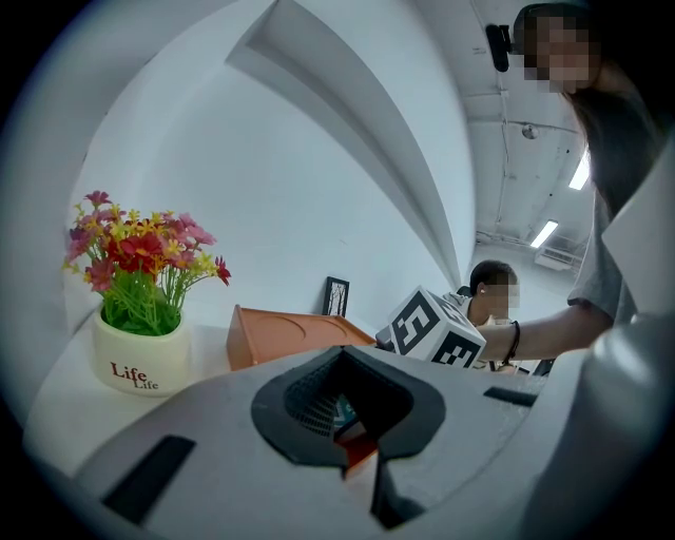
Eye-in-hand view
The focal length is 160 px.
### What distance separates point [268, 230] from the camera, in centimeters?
39.0 cm

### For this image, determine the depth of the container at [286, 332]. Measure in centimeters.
23.9 cm

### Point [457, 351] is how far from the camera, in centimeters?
10.5 cm

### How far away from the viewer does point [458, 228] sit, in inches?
50.7 in

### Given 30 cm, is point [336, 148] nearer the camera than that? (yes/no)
no

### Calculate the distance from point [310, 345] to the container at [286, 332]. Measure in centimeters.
4.4 cm

